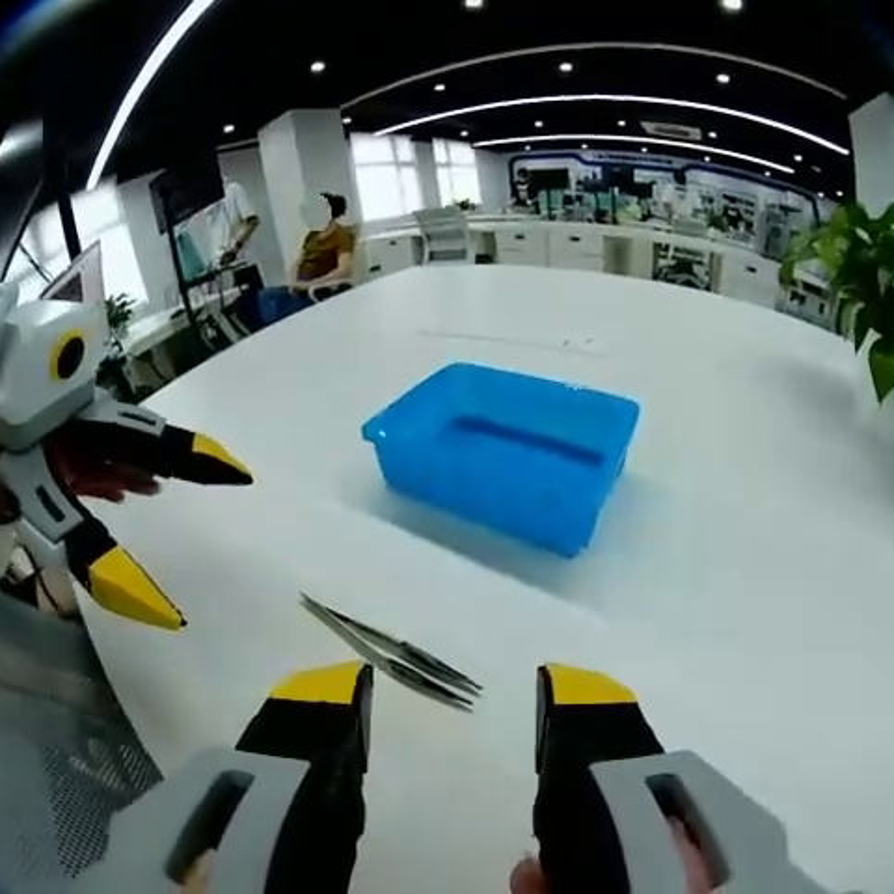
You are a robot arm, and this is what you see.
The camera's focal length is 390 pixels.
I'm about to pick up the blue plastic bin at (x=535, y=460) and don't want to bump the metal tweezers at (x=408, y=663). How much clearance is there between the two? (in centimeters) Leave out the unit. 8.8
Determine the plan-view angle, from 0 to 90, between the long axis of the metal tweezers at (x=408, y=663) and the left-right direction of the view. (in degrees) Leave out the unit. 33
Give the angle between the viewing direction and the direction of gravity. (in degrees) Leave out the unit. 55
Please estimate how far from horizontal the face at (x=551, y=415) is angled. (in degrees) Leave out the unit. 79
